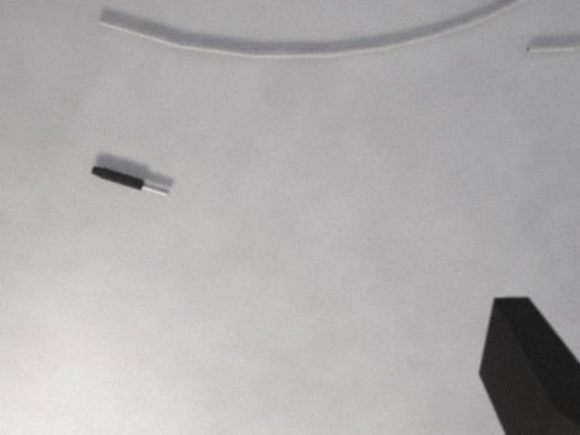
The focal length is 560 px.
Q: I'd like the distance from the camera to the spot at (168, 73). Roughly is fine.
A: approx. 35 cm
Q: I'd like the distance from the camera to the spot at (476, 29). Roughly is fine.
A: approx. 33 cm
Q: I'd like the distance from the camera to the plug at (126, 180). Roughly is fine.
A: approx. 38 cm
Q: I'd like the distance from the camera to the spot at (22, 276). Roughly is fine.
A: approx. 43 cm
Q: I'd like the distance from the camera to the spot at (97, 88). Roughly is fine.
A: approx. 35 cm
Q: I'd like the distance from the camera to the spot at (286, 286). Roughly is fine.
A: approx. 44 cm
